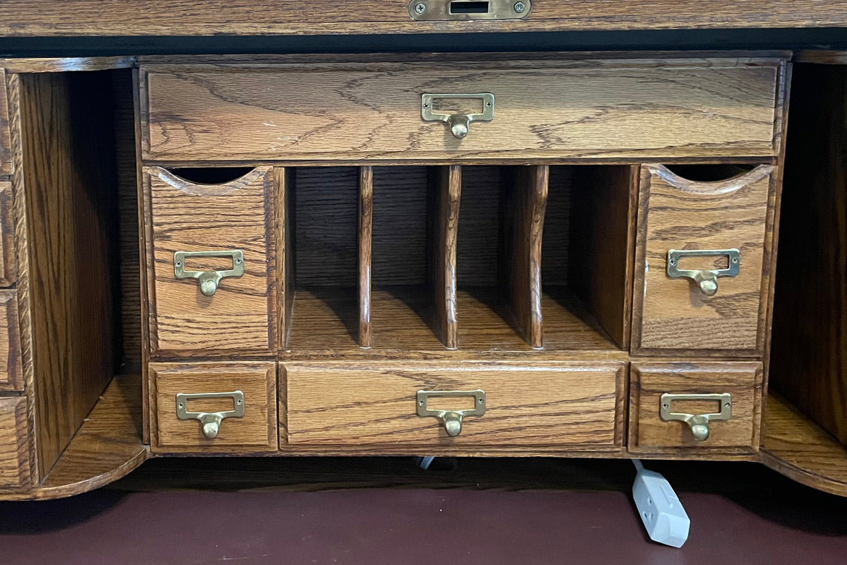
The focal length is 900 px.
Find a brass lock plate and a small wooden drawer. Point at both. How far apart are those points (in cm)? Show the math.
Brass lock plate: pixel (469, 8), depth ≈ 60.7 cm
Small wooden drawer: pixel (461, 89), depth ≈ 66.4 cm
Gap across the image ≈ 4.9 cm
Depth gap = 66.4 - 60.7 = 5.7 cm
Straight-line distance = √(gap across the image² + depth gap²) = √(4.9² + 5.7²) = 7.5 cm
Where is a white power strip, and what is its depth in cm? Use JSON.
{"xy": [660, 507], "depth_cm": 69.1}
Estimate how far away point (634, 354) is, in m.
0.70
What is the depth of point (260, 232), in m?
0.68
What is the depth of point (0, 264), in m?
0.65
